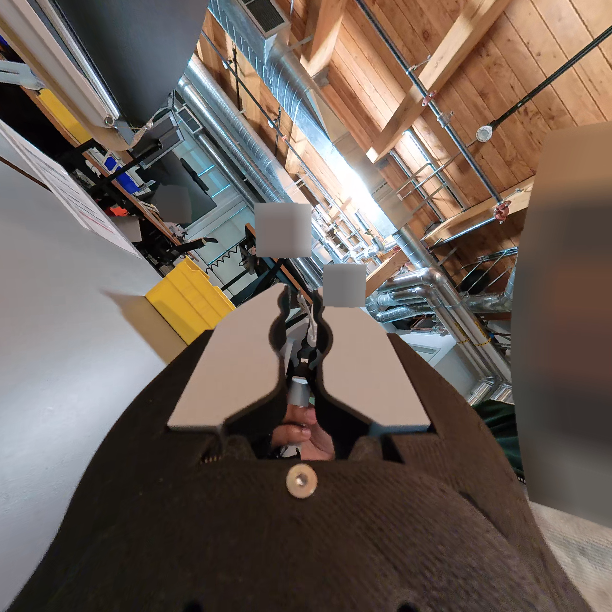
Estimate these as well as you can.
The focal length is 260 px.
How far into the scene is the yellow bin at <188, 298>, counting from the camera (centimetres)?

45.9 cm.

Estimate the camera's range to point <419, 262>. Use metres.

2.963 m.

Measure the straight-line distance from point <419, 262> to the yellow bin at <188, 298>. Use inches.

116.9 in.

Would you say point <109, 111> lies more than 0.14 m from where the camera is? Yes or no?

Yes.

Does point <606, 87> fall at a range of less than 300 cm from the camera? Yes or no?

Yes.

